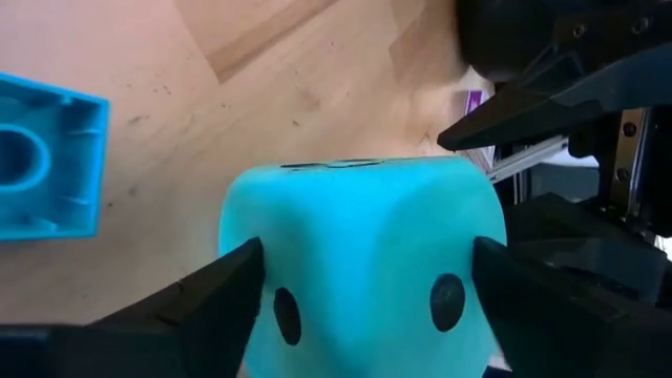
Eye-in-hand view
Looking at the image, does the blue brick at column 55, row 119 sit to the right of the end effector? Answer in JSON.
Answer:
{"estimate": false}
